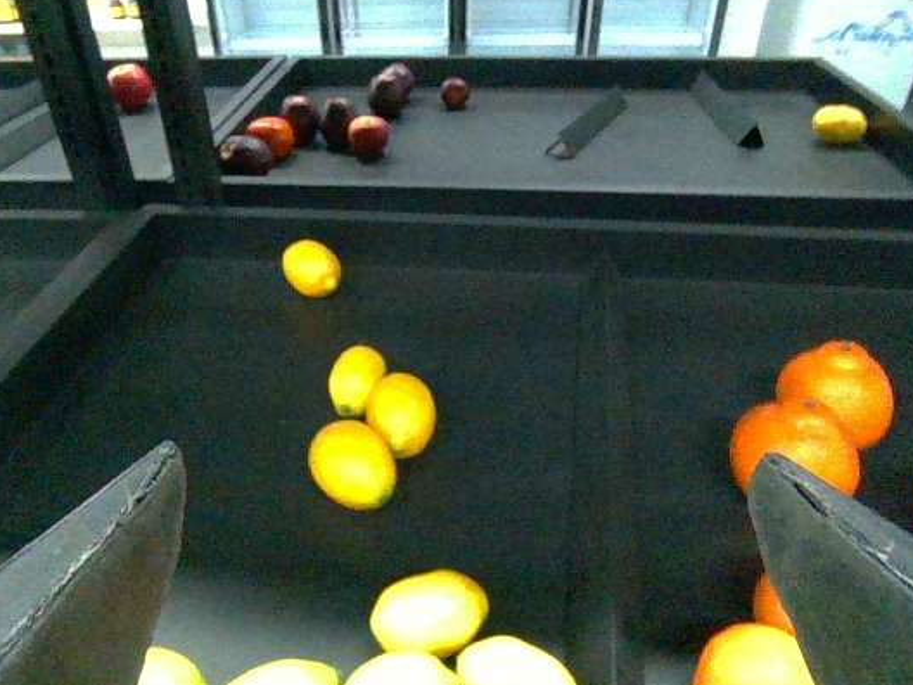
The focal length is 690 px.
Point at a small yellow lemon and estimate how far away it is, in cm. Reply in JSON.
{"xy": [353, 469], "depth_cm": 58.6}
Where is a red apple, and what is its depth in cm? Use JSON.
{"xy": [369, 132], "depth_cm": 124.9}
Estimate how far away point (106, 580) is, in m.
0.077
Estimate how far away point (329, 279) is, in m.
0.887
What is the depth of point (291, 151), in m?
1.302
